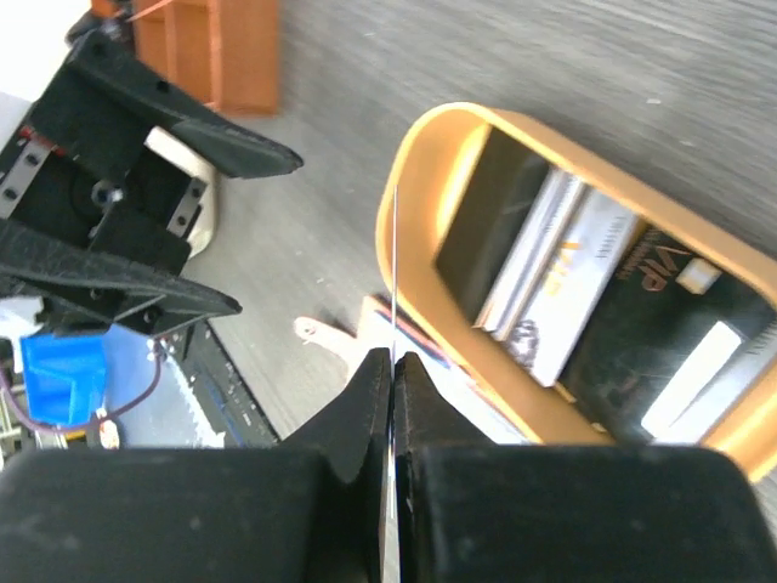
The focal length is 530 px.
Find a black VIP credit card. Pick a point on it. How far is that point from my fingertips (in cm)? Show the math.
Where the fingertips would meet: at (390, 361), depth ≈ 14.9 cm
Black VIP credit card: at (678, 316), depth ≈ 19.1 cm
Ahead = object depth - fingertip depth = 19.1 - 14.9 = 4.2 cm
Right of the fingertips ≈ 10.4 cm
Down from the fingertips ≈ -1.1 cm
Straight-line distance = √(ahead² + right² + down²) = √(4.2² + 10.4² + (-1.1)²) = 11.3 cm
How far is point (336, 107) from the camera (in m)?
0.35
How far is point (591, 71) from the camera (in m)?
0.22
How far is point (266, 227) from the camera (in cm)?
44.8
